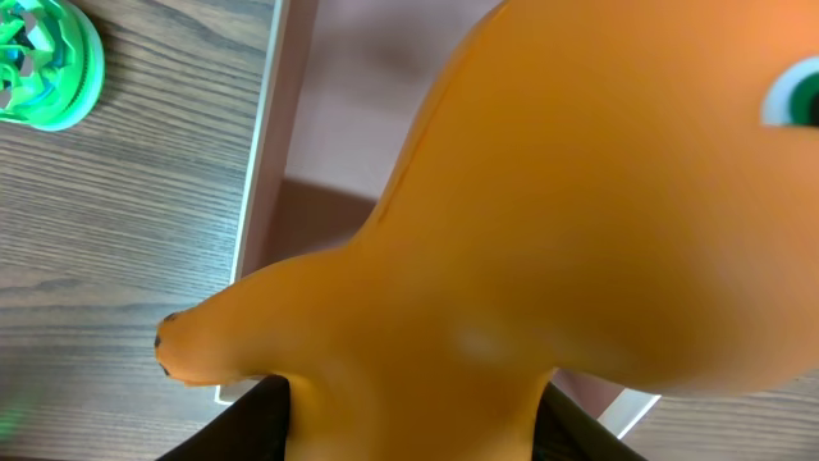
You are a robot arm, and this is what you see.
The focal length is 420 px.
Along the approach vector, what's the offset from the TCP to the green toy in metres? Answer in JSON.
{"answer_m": 0.090}
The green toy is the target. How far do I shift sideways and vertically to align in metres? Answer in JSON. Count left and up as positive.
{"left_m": 0.129, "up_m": 0.064}
